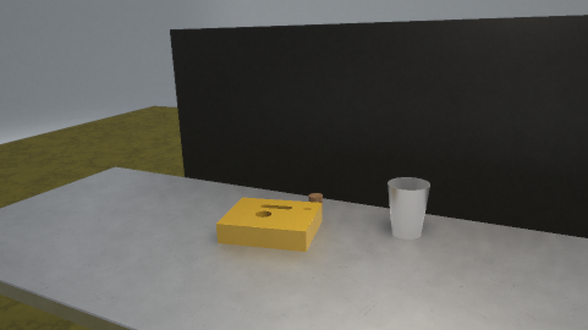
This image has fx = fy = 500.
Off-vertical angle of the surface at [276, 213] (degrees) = 87
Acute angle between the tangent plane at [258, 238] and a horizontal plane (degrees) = 90
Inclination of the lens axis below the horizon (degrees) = 17
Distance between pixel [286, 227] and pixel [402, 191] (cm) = 20.8
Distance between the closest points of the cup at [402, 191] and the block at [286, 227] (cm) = 13.0
